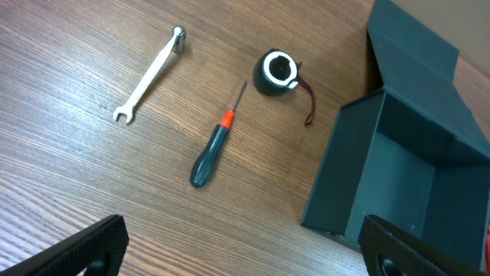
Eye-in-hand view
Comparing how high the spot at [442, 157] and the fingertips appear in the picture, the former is higher.
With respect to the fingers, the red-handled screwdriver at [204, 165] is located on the left.
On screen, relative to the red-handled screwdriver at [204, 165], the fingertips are lower.
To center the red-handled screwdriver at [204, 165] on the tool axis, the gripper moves 4.5 cm to the left and 7.7 cm down.
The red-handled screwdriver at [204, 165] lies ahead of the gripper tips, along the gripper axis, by 16.6 cm.
